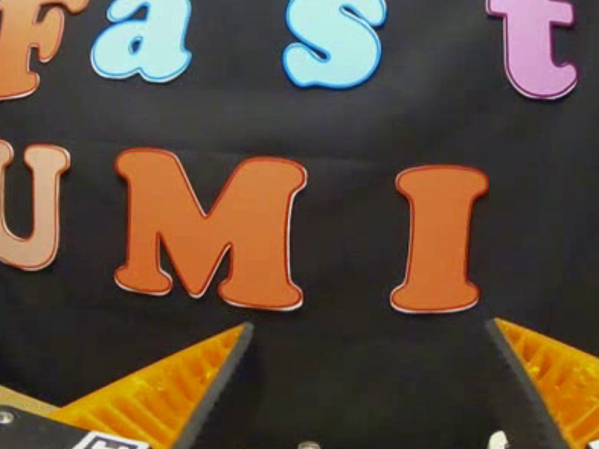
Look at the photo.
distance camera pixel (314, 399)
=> 87.1 cm
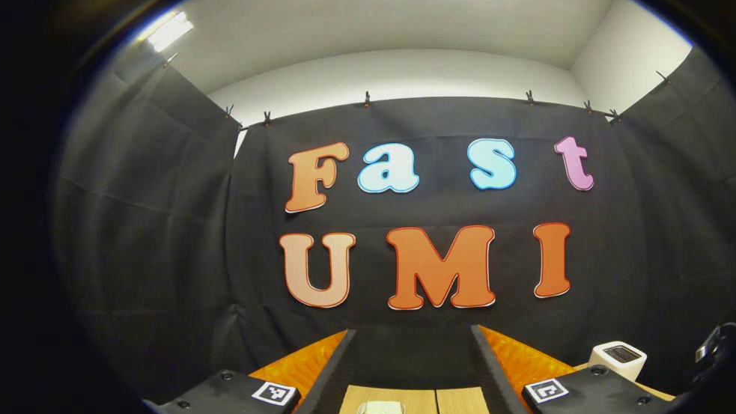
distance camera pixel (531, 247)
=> 61.9 cm
